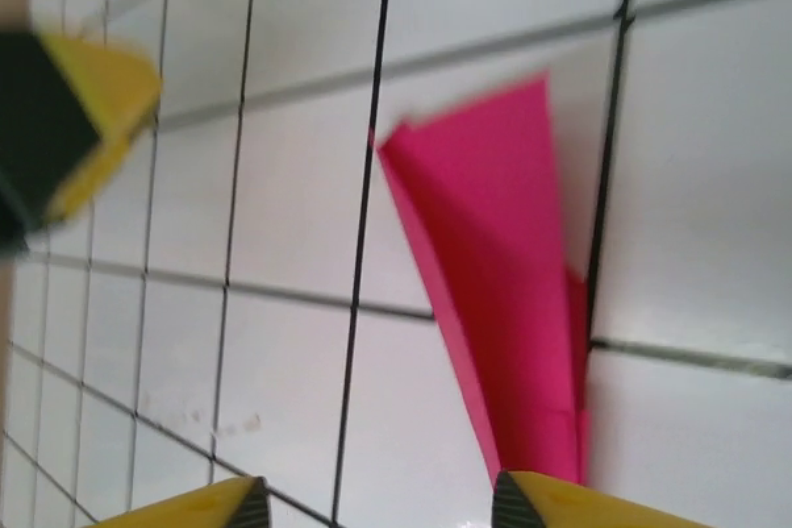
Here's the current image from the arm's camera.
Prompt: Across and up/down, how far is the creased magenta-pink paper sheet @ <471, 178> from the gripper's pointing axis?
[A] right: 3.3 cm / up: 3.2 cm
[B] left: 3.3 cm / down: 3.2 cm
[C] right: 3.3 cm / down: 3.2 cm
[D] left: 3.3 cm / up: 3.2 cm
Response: [A]

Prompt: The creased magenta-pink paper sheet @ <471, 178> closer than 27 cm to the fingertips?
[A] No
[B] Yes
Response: [B]

